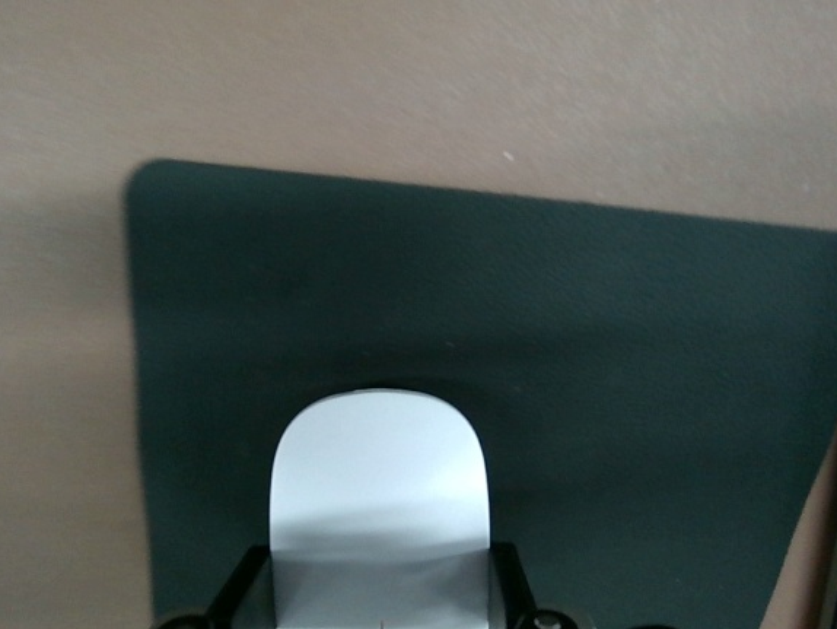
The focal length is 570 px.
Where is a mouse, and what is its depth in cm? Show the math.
Location: (379, 536)
Edges: (270, 545), (489, 545)
Apparent size = 489 − 270 = 219 px
Physical size ≈ 5.9 cm
Distance = focal length × physical size ÷ apparent size = 570 × 5.9 ÷ 219 = 15.4 cm
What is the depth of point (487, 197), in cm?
14.6
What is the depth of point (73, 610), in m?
0.186
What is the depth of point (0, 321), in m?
0.153
